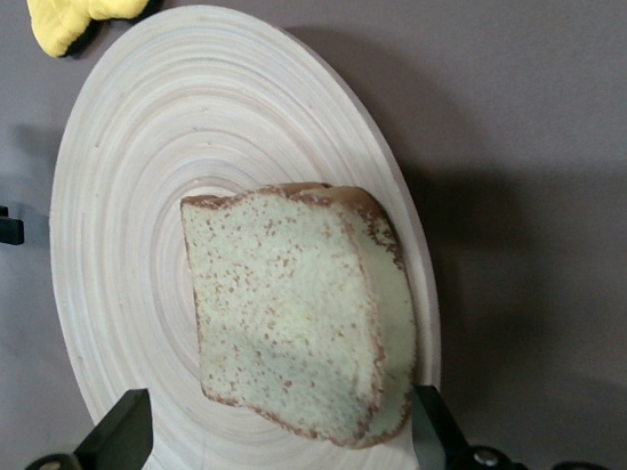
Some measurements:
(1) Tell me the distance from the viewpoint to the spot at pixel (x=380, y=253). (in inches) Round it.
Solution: 6
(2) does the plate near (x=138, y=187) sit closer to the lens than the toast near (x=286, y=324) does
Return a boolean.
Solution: false
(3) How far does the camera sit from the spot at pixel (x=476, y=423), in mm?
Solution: 195
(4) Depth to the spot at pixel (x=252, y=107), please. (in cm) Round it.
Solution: 22
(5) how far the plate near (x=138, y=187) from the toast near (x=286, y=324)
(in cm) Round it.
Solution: 16
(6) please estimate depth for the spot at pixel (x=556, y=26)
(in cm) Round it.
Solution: 16
